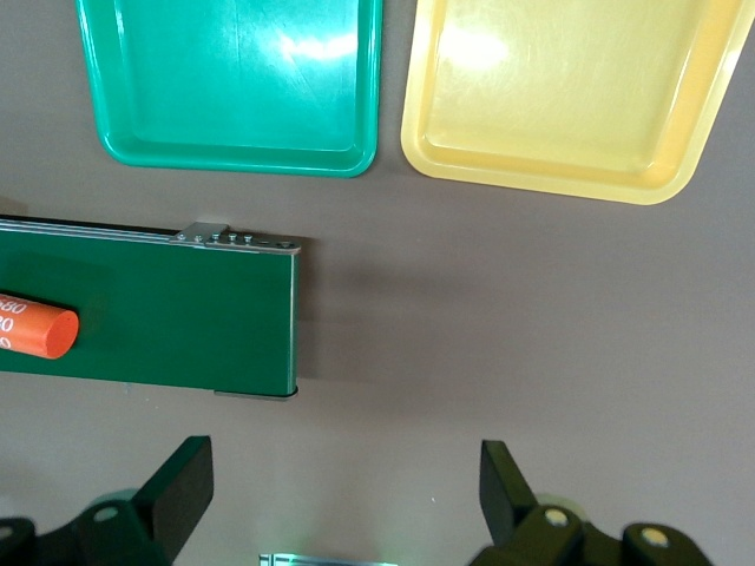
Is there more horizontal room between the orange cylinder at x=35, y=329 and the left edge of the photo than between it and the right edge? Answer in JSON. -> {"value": "no"}
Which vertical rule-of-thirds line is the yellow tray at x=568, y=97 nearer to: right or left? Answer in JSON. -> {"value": "right"}
